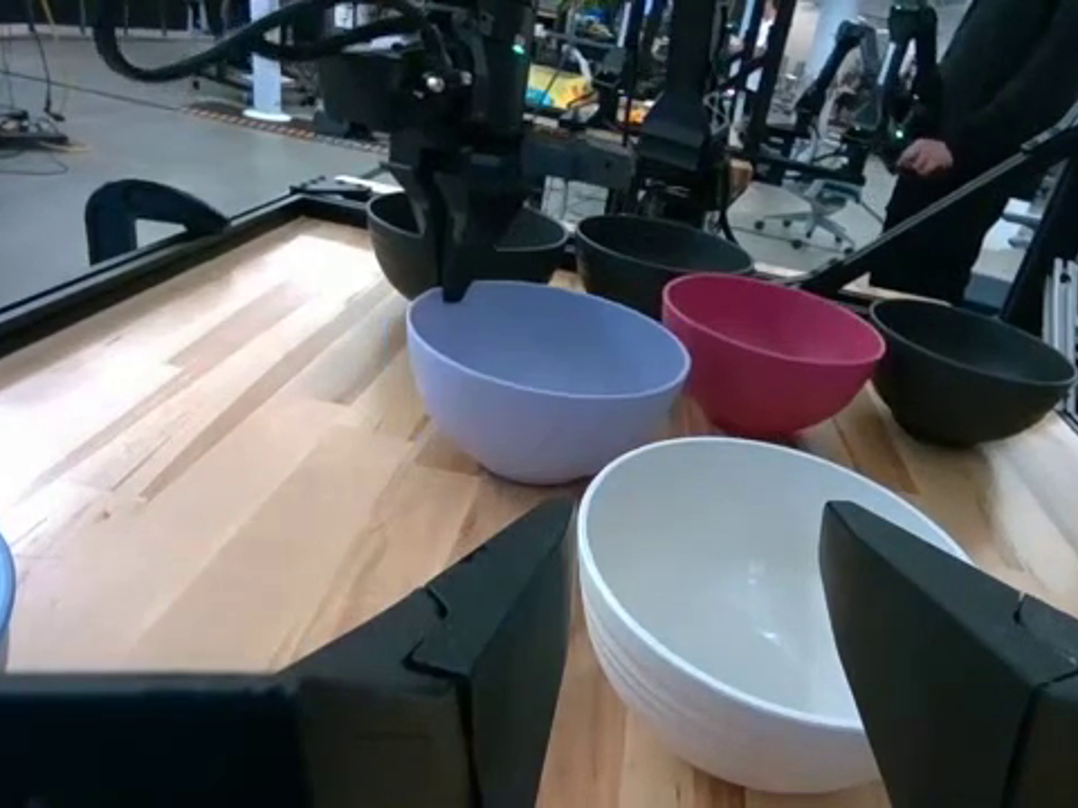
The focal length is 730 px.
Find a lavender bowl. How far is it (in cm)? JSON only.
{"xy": [553, 371], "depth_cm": 45.3}
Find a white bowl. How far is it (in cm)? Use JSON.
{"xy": [701, 593], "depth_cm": 31.9}
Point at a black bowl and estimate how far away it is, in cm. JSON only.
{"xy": [971, 380], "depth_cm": 47.5}
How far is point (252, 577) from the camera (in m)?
0.29
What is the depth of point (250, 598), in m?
0.28
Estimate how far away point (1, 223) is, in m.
2.66
